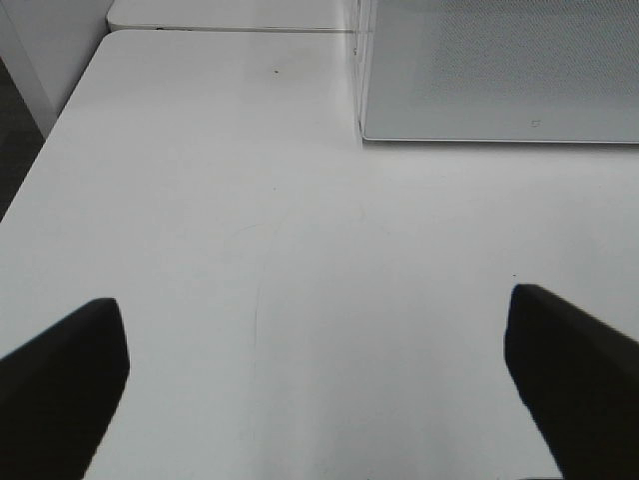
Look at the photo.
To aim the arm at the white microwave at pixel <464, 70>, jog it 14 centimeters right and 4 centimeters up.
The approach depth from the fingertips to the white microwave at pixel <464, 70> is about 38 centimeters.
